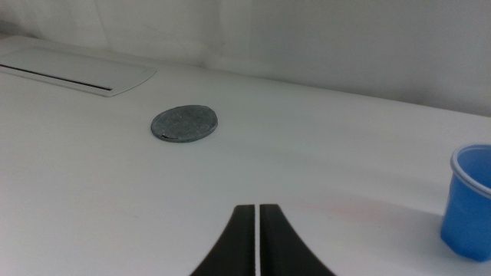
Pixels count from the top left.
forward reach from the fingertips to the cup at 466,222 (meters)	0.14
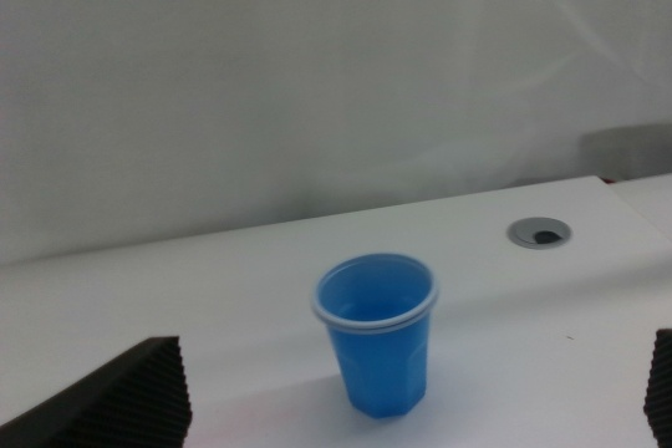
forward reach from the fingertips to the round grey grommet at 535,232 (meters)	0.39
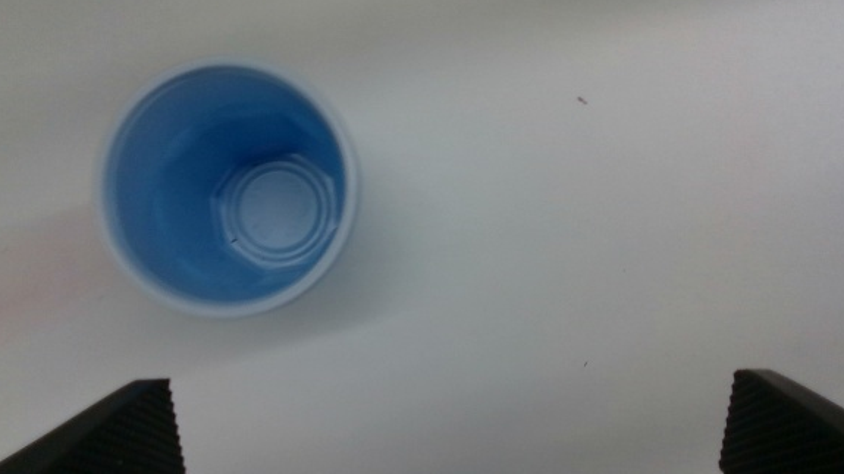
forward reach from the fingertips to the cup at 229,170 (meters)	0.14
